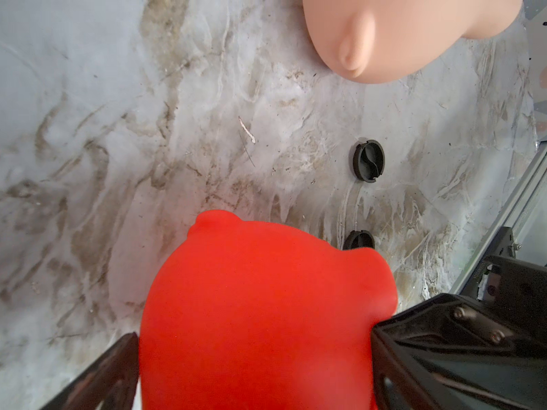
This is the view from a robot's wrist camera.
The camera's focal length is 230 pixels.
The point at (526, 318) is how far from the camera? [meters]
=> Depth: 0.133 m.
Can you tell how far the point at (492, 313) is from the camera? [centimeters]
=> The camera is 14.4 cm from the point at (492, 313).
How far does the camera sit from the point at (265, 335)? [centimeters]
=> Looks like 7.7 cm.
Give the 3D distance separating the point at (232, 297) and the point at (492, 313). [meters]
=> It comes to 0.158 m.
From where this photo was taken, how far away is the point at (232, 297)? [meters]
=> It's about 0.079 m away.
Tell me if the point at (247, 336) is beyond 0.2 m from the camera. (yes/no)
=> no
